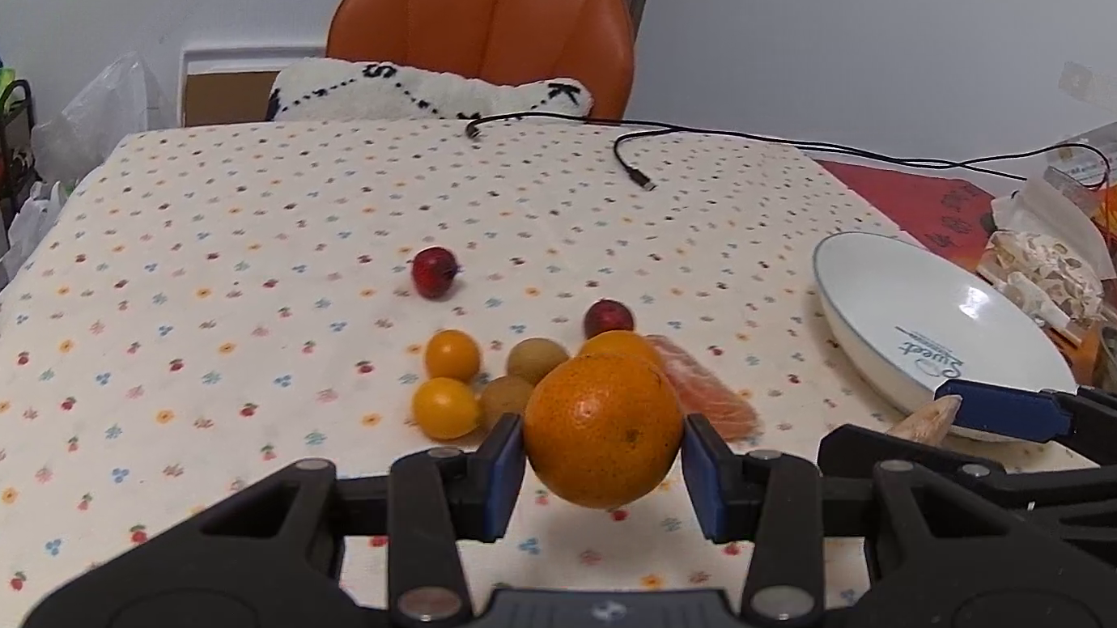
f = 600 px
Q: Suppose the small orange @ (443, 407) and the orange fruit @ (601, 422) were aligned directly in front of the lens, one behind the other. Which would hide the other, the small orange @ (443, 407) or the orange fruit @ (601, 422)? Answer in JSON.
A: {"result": "the orange fruit"}
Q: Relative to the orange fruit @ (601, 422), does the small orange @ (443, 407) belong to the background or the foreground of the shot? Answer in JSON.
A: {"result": "the background"}
